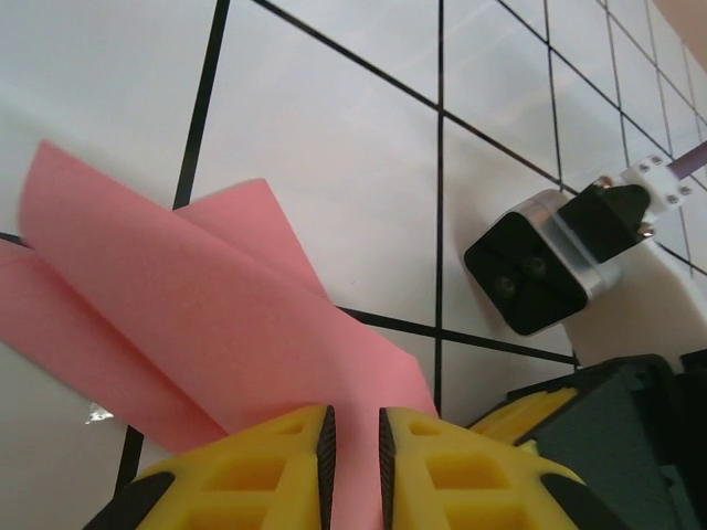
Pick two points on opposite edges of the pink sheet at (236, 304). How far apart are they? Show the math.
True span ≈ 5.1 cm
Edge pixels: (169, 379), (291, 246)
Span in pixels = √((291 − 169)² + (379 − 246)²) = 180 px
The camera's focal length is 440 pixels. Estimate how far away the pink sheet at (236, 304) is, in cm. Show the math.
Depth = focal length × true span ÷ span in pixels = 440 × 5.1 ÷ 180 = 12.5 cm
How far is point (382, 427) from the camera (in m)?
0.09
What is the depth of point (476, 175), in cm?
20.1
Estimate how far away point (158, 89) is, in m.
0.12
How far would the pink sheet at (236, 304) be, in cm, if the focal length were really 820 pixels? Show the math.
Depth = focal length × true span ÷ span in pixels = 820 × 5.1 ÷ 180 = 23.2 cm
